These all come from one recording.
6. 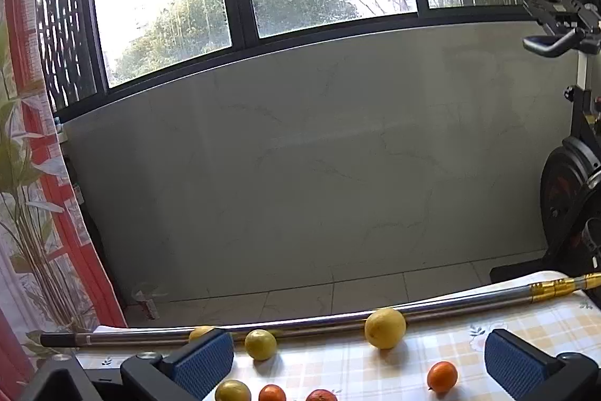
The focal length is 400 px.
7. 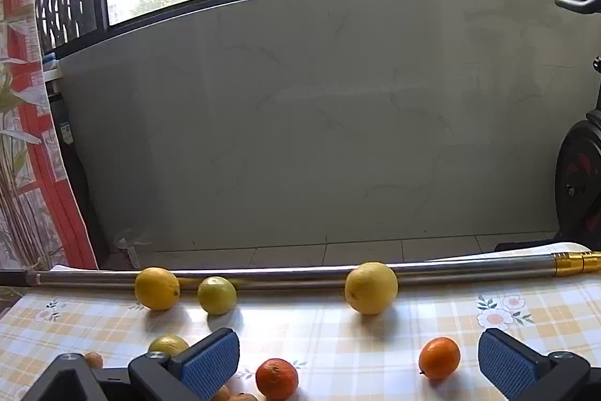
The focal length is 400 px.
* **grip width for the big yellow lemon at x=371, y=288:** 5.8 cm.
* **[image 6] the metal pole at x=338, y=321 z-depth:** 58.8 cm.
